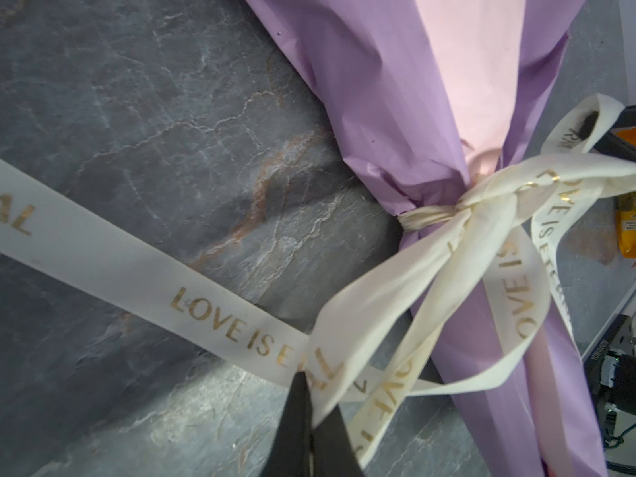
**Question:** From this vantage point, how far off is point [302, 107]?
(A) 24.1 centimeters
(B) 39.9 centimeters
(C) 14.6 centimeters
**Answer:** C

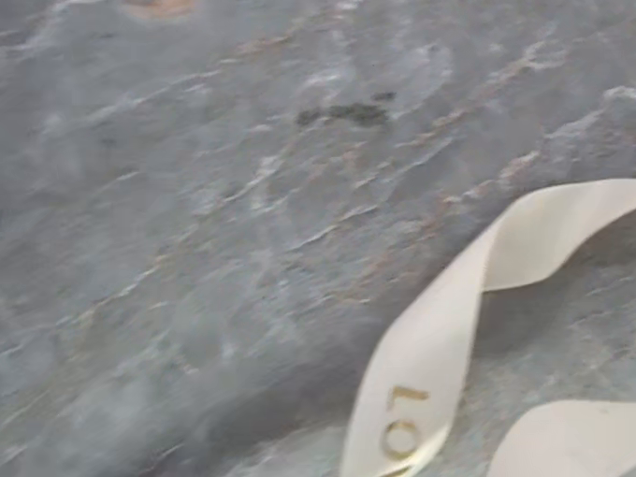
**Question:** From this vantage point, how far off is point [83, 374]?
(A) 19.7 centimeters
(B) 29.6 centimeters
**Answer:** A

